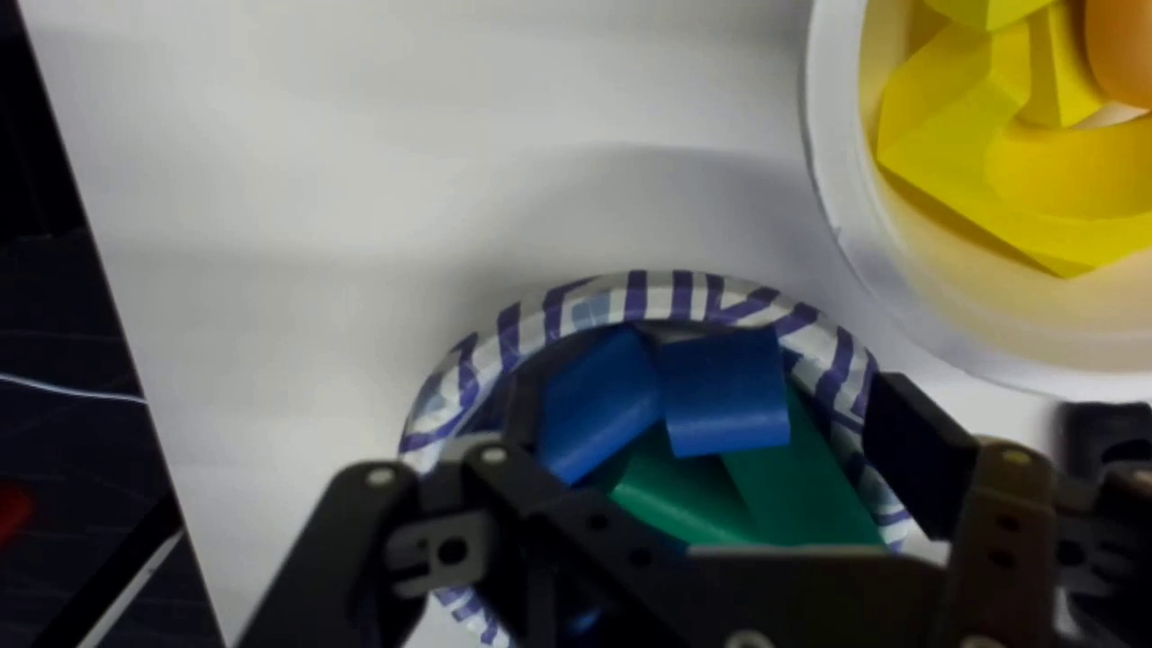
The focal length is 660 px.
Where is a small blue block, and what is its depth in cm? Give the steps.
Location: (722, 372)
Edge pixels: (663, 401), (785, 384)
Size in the image = sqrt((785 - 663)^2 + (401 - 384)^2) = 123 px
Physical size ≈ 3.0 cm
Depth = focal length * physical size / size in the image = 660 * 3.0 / 123 = 16.1 cm
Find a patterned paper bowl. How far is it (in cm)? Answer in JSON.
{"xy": [689, 298], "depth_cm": 15.4}
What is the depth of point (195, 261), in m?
0.198
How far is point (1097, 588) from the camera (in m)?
0.115
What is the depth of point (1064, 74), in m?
0.136
